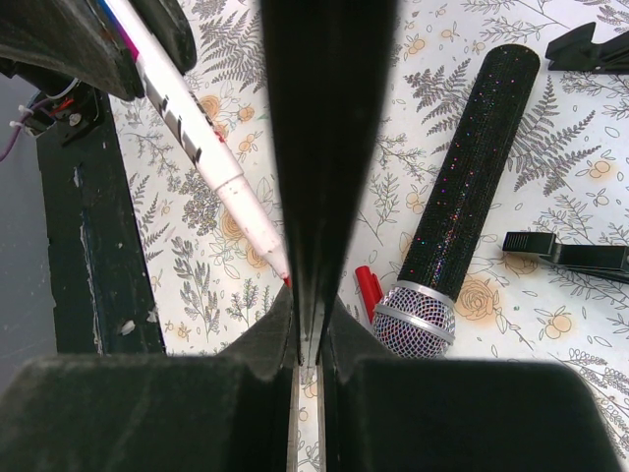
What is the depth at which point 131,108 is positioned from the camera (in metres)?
0.467

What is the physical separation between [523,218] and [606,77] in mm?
121

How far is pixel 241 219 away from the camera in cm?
9.8

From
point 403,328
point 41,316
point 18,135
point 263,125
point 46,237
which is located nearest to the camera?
point 403,328

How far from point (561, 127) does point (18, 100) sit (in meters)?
0.717

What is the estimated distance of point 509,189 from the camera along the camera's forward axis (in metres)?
0.271

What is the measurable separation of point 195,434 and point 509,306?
0.256 metres

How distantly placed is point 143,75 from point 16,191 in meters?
0.546

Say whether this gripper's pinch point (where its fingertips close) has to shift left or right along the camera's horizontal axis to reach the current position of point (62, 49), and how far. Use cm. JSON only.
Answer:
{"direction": "left", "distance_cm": 6.3}

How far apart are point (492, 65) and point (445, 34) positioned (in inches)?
3.47

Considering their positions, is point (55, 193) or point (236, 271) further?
point (55, 193)

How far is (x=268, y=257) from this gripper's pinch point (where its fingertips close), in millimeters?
52

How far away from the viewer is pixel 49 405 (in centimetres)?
3.2

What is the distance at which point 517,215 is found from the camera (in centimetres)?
26.3

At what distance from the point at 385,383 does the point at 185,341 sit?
12.87 inches

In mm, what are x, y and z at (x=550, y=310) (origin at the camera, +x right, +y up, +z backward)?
(147, -43, -238)

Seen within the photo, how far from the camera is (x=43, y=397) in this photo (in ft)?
0.106

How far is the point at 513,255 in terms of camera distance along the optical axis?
0.256m

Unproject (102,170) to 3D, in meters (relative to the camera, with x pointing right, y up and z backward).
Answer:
(-0.251, 0.083, -0.453)

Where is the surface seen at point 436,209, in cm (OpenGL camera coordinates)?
(7.8, 1.9, -24.6)

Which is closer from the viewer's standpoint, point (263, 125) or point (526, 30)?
point (526, 30)

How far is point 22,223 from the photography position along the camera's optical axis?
476 millimetres

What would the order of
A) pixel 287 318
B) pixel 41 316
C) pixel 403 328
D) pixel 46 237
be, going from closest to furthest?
pixel 287 318 → pixel 403 328 → pixel 41 316 → pixel 46 237

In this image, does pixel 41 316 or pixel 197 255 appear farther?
pixel 41 316

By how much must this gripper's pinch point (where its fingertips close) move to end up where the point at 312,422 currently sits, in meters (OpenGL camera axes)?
(-0.001, -0.109, -0.121)

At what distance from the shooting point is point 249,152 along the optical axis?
37.3 centimetres

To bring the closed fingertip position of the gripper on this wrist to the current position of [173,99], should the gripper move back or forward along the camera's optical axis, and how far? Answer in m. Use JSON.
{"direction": "back", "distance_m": 0.057}
